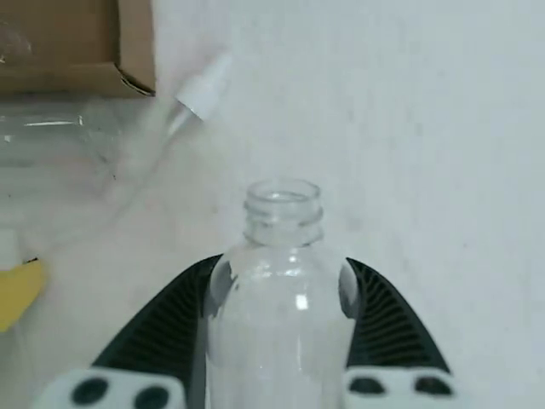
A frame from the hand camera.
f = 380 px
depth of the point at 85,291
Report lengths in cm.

23.3 centimetres

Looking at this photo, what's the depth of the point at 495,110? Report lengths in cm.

22.4 centimetres

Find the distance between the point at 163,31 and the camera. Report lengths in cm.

22.1 centimetres

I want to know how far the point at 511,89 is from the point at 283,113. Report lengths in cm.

13.3 centimetres

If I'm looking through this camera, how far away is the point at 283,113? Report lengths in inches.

8.8 inches

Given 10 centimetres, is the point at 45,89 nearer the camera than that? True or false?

false

